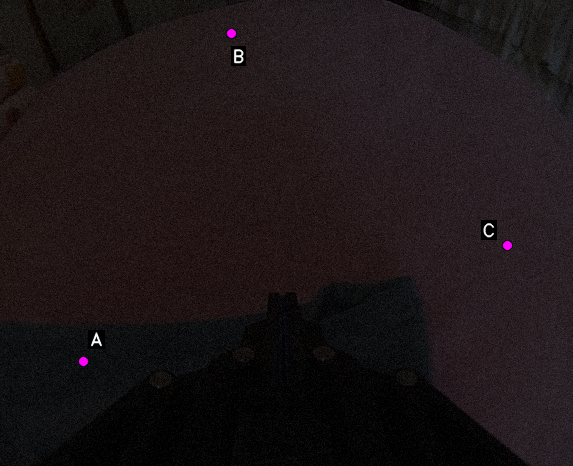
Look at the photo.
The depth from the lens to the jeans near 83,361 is 4.0 inches.
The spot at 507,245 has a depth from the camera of 4.5 inches.
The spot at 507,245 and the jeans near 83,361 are 9.9 inches apart.
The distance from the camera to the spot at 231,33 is 17.5 inches.
